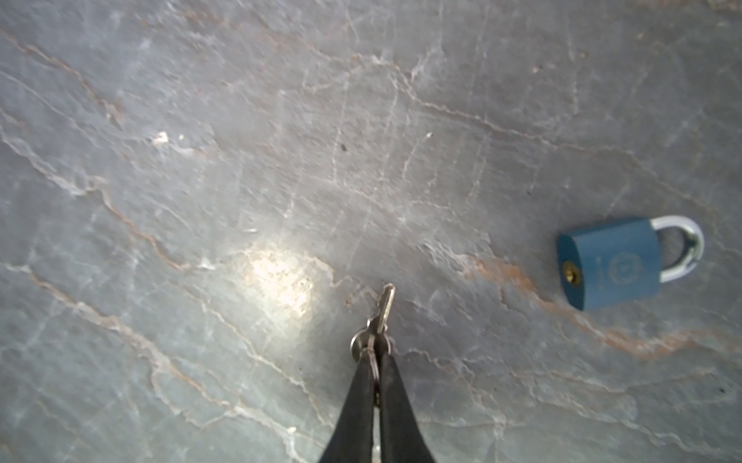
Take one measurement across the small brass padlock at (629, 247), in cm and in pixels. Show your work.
True size ≈ 2.4 cm
Endpoints: (623, 220), (641, 297)
Apparent size = √((641 − 623)² + (297 − 220)²) = 79 px
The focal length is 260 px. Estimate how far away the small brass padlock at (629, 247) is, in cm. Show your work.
Distance = focal length × true size ÷ apparent size = 260 × 2.4 ÷ 79 = 7.9 cm
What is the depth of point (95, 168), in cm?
9.3
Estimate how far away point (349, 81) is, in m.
0.088
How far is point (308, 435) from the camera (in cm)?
10.2
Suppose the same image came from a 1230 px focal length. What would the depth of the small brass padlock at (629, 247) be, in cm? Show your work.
Distance = focal length × true size ÷ apparent size = 1230 × 2.4 ÷ 79 = 37.4 cm
